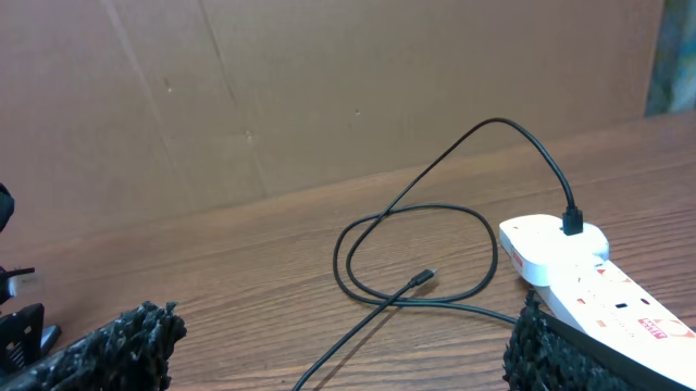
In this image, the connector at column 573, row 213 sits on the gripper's right.
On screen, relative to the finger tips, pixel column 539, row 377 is lower.
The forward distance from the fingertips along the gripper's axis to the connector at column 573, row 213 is 17.9 centimetres.
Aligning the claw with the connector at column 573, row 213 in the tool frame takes 18.2 centimetres to the right and 6.0 centimetres down.
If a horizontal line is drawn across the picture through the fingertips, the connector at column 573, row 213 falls above it.
